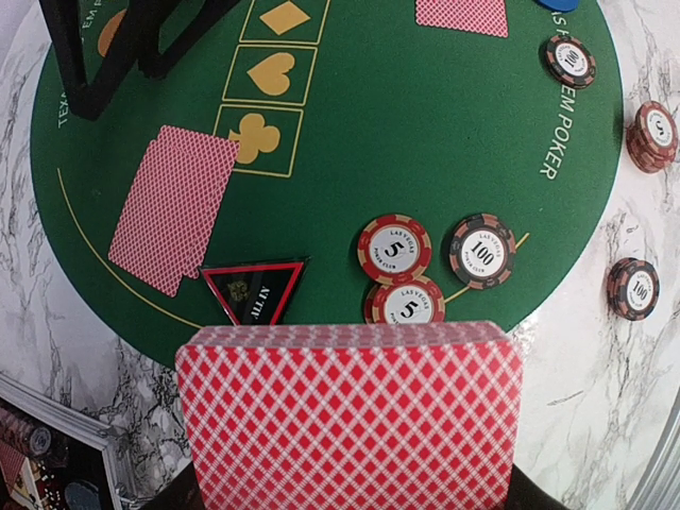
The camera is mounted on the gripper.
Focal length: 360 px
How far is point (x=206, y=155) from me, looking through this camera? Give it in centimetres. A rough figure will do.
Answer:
21cm
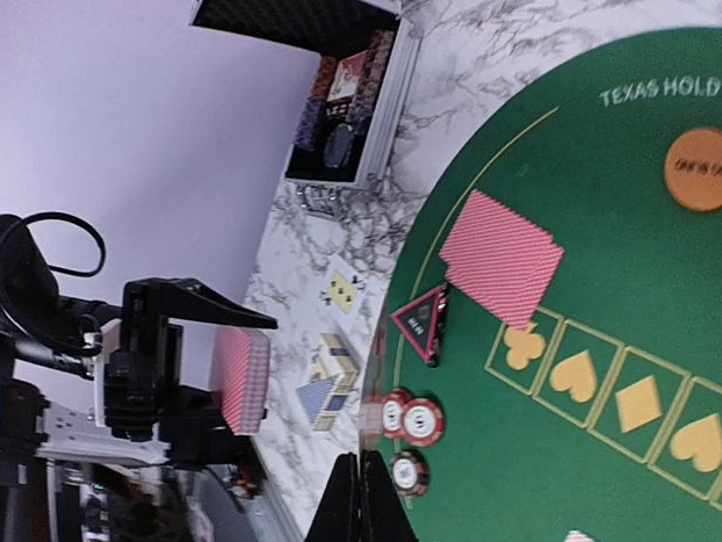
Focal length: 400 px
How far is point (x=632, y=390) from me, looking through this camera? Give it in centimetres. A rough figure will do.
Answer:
19cm
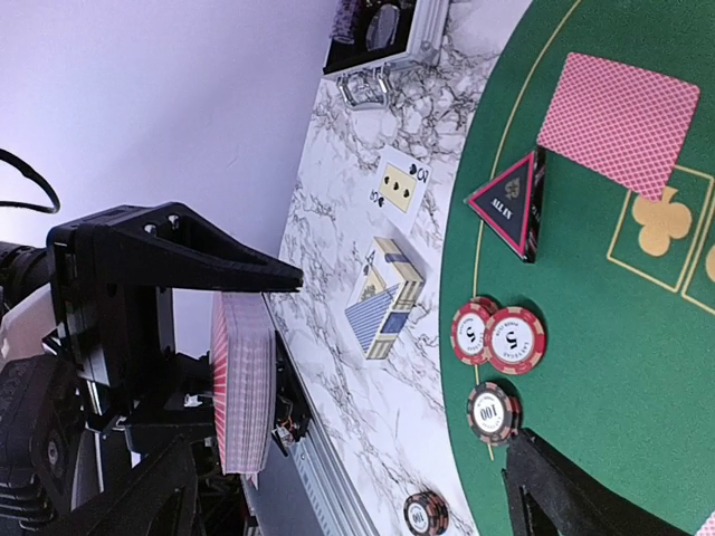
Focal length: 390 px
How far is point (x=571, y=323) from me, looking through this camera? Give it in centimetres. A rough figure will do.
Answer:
18cm
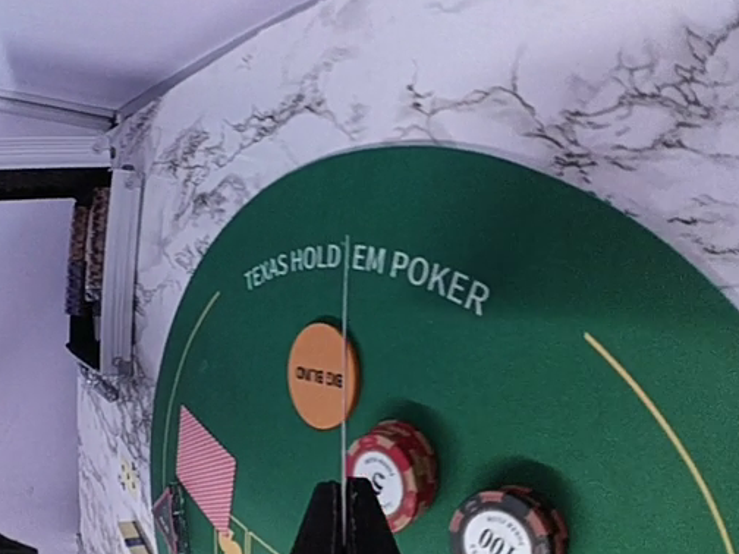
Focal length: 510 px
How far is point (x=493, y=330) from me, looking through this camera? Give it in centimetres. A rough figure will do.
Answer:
17cm
